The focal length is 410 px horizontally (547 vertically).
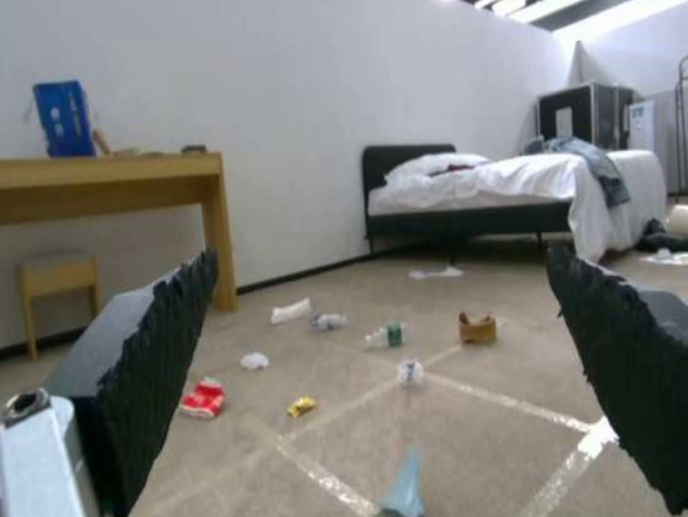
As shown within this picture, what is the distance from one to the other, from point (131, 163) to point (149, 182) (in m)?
0.284

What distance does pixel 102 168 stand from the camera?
222.5cm

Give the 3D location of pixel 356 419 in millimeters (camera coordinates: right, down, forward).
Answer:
(38, 351, 1178)

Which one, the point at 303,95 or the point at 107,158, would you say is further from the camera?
the point at 303,95

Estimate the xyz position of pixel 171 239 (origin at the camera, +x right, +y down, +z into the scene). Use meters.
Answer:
(-1.220, -0.099, 2.885)

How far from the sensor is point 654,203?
3045 millimetres

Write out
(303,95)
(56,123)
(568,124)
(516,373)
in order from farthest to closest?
1. (568,124)
2. (303,95)
3. (56,123)
4. (516,373)

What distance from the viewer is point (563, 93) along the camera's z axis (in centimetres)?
566.6

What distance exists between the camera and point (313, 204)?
11.717 ft

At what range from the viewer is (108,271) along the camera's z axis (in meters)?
2.644

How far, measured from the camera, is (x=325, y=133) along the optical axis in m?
3.650

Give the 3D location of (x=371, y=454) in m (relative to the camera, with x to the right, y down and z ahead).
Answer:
(0.070, 0.364, 1.001)

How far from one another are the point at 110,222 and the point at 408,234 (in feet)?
7.620

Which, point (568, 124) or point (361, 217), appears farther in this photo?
point (568, 124)

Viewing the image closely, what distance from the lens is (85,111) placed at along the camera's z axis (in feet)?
7.192

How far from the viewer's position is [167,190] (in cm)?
271.3

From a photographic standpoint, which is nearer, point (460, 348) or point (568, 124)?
point (460, 348)

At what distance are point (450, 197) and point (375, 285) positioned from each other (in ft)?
2.758

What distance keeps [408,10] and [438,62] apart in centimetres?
57.6

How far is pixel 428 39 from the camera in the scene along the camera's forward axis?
448.8cm

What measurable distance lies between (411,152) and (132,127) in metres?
2.592

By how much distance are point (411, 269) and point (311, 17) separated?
6.144ft

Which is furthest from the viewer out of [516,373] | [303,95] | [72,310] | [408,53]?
[408,53]
